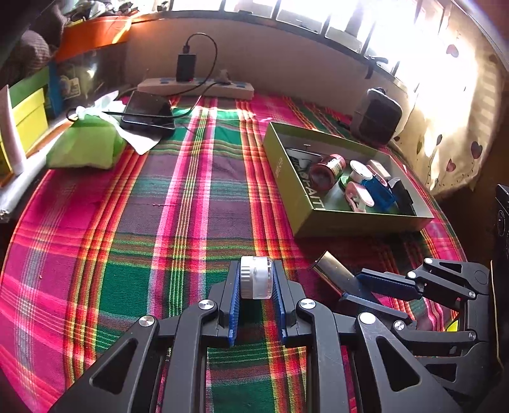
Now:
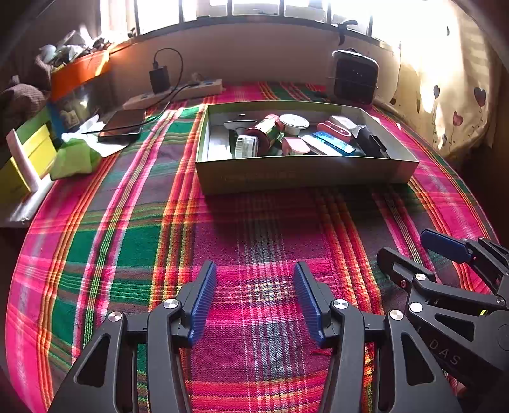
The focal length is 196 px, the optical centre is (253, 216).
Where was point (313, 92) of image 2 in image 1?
[334, 120]
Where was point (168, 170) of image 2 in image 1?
[236, 193]
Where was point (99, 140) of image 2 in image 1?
[121, 126]
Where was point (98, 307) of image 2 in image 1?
hidden
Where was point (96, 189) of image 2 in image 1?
[125, 197]
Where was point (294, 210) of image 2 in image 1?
[365, 257]
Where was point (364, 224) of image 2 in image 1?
[404, 270]
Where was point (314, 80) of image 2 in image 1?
[333, 105]
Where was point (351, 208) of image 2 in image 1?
[394, 255]
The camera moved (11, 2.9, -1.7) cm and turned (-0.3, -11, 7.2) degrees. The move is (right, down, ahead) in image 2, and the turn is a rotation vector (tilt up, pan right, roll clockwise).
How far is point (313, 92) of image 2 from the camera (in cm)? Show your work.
Same point in image 1: (334, 120)
Lens distortion: too large to triangulate
Depth ≈ 40.9 cm
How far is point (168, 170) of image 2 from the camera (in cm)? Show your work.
Same point in image 1: (236, 193)
Lens distortion: too large to triangulate
Depth ≈ 19.8 cm
